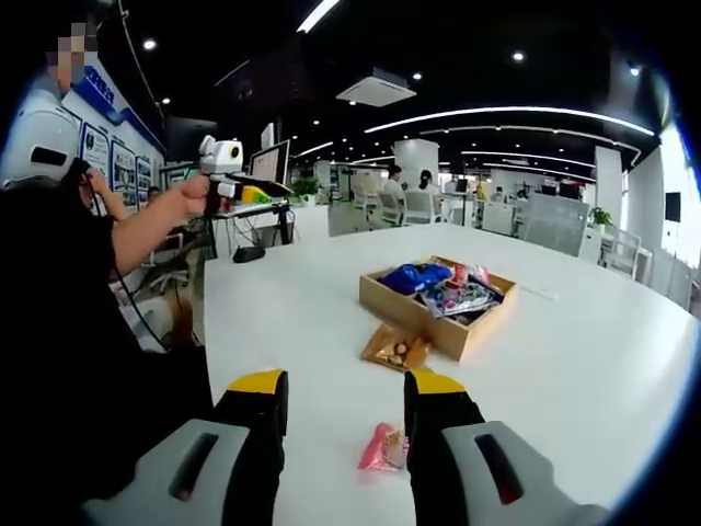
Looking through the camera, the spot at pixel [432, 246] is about 0.72 m away.
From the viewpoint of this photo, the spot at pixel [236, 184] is 0.33 m away.
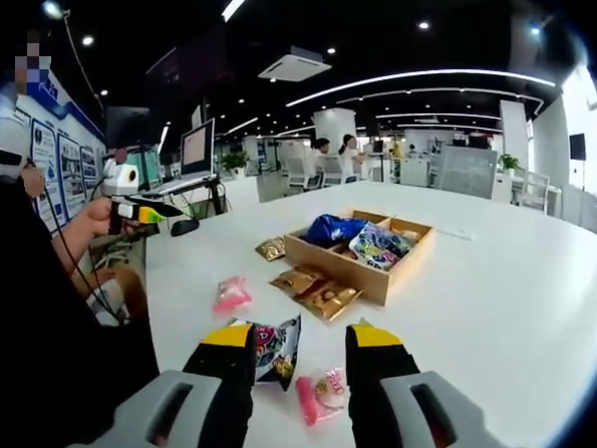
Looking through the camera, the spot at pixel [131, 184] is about 0.33 m away.
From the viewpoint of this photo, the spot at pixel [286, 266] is 0.35 m away.
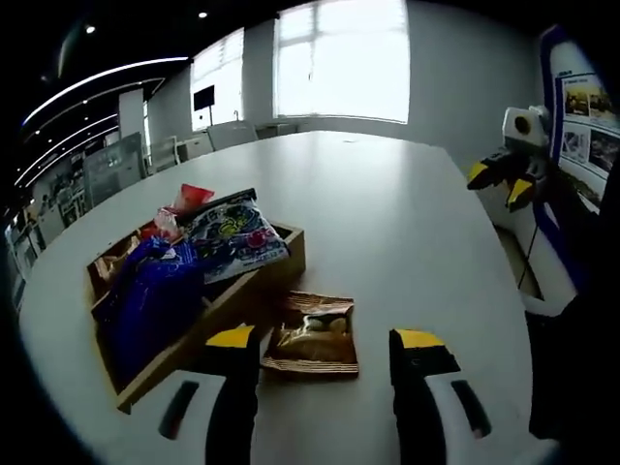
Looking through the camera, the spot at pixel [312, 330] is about 0.13 m away.
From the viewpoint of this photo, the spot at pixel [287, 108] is 2.26 m away.
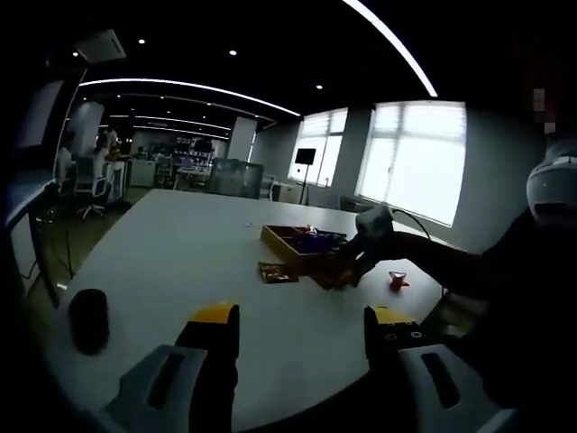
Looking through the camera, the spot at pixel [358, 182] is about 3.08 m away.
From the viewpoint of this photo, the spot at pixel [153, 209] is 0.55 m away.
